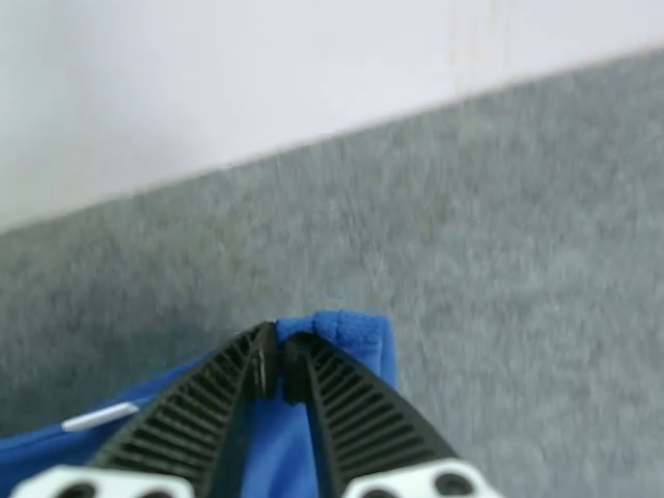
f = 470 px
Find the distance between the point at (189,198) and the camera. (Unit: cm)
about 35.6 centimeters
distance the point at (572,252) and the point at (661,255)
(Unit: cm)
about 5.2 centimeters
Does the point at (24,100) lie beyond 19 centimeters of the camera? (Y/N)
Y
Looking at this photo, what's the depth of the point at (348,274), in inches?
about 12.2 inches
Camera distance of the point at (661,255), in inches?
about 11.4 inches
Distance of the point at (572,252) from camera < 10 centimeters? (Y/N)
N
